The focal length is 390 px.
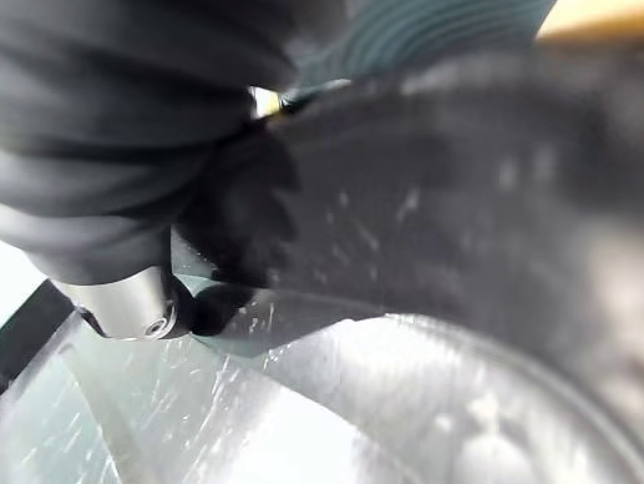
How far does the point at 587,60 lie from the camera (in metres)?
0.076

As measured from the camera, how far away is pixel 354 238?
0.367ft

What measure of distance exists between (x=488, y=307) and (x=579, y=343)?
2.1 cm

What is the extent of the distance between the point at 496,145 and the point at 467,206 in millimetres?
17

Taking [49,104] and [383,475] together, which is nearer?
[49,104]

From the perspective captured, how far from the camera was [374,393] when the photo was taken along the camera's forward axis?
11.1 cm

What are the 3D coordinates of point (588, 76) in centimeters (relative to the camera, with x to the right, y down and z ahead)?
(5.1, -3.2, 7.6)

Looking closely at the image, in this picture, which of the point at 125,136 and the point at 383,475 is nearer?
the point at 125,136

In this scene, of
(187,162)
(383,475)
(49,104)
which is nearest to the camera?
(49,104)

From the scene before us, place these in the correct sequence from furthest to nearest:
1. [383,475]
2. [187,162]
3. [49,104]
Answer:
[383,475] → [187,162] → [49,104]

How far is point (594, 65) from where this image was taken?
0.248 ft

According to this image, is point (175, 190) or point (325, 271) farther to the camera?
point (325, 271)

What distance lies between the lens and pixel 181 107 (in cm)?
6.4

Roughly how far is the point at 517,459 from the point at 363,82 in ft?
0.315

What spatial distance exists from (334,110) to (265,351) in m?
0.078

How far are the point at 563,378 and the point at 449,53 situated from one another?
77mm

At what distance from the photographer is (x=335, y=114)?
87mm

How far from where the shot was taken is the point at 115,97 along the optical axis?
0.187ft

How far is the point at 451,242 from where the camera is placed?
0.344 ft

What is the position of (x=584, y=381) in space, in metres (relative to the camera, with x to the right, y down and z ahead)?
(0.060, 0.032, 0.090)

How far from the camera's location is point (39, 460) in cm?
15.5

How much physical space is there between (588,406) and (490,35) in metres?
0.084

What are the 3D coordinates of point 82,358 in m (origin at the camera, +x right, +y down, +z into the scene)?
(-0.111, 0.054, 0.182)
